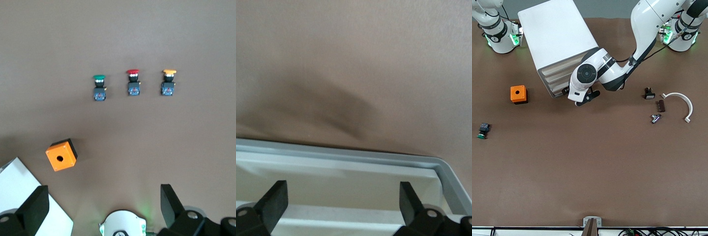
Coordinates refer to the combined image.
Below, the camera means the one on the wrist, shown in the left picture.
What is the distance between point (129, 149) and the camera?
683 millimetres

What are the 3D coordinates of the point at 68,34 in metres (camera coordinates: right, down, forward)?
(-0.148, -0.253, 0.574)

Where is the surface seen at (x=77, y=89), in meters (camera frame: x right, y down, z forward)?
(-0.133, -0.094, 0.622)

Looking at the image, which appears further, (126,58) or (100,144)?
(100,144)

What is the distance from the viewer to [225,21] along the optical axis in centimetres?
56.1

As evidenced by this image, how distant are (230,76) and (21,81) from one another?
67.4 cm

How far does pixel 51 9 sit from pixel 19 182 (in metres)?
0.56

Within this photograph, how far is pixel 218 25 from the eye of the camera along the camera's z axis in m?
0.56

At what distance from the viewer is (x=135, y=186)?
728 mm

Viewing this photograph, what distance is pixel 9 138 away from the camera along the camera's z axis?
0.67 metres

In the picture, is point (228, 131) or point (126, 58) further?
point (228, 131)

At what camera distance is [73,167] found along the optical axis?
27.75 inches

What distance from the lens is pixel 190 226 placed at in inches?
3.75

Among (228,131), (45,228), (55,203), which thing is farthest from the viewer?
(55,203)

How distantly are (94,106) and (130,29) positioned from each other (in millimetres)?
262

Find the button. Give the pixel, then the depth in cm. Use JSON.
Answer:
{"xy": [60, 158], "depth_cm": 63.4}

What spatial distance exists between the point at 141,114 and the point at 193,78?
0.662ft

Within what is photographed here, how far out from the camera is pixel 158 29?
22.38 inches
